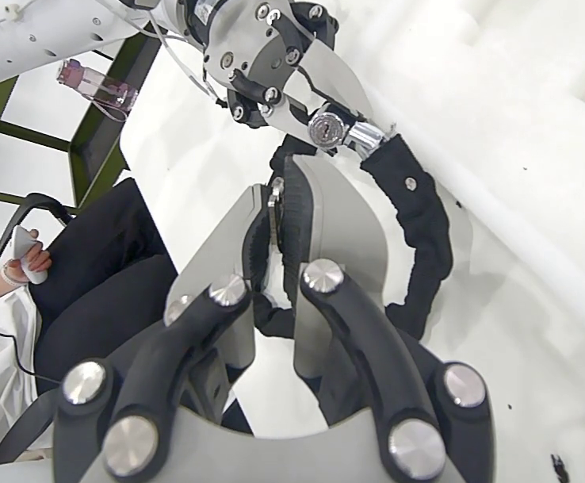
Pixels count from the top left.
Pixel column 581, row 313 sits 169 mm from the camera.
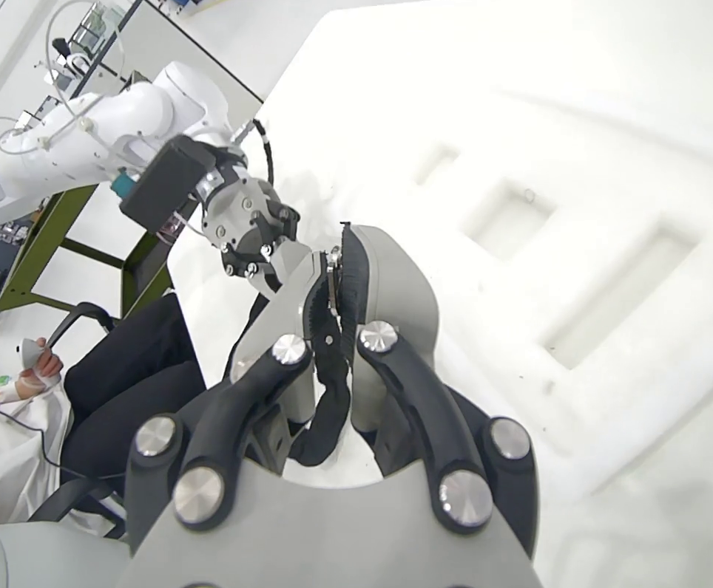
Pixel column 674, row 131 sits 187 mm from the camera.
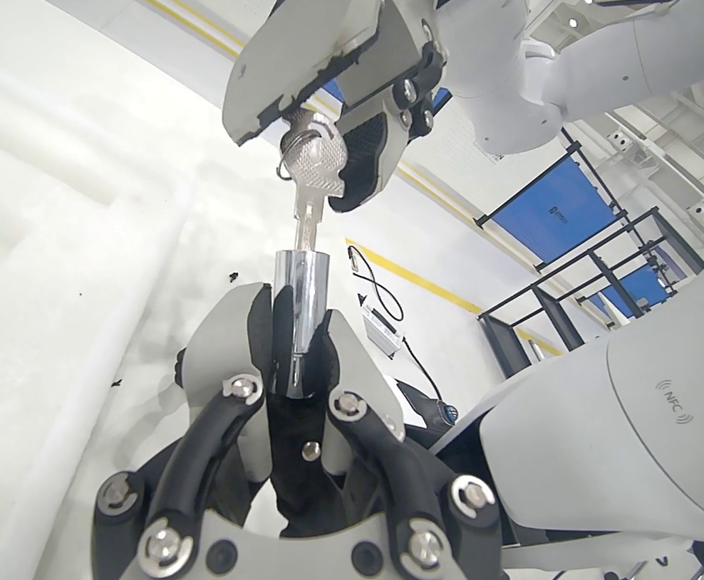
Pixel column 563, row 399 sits 398 mm from the camera.
